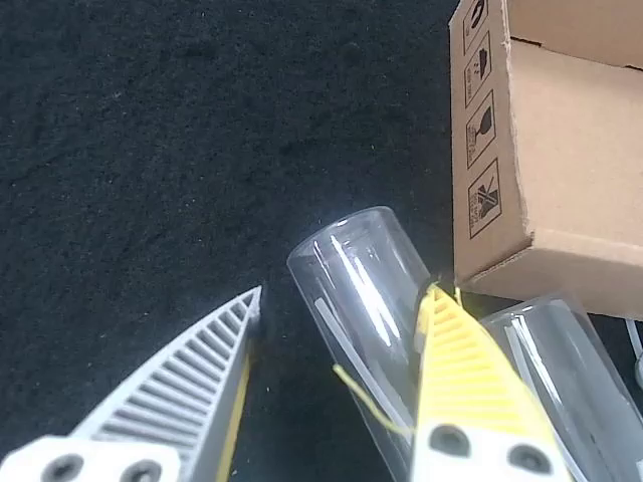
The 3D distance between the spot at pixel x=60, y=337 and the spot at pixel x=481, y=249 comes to 15 centimetres.
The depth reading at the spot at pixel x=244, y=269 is 18 centimetres.
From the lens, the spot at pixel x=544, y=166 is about 22 centimetres away.
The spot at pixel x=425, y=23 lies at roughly 26 centimetres from the camera.
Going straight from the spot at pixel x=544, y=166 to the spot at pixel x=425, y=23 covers 10 centimetres.
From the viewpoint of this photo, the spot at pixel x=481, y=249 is 17 centimetres away.
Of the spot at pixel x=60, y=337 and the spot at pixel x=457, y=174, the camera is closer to the spot at pixel x=60, y=337.
